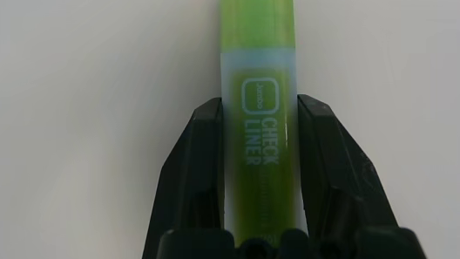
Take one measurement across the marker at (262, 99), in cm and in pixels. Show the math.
True span ≈ 2.3 cm
Endpoints: (223, 101), (296, 99)
Span in the image = √((296 - 223)² + (101 - 99)²) = 73 px
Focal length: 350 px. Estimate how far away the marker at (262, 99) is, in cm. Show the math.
Depth = focal length · true span / span in the image = 350 · 2.3 / 73 = 11.0 cm
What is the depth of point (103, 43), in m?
0.162
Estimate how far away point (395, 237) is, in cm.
6.3
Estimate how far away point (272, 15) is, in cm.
10.7
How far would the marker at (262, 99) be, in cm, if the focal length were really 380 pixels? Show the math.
Depth = focal length · true span / span in the image = 380 · 2.3 / 73 = 12.0 cm
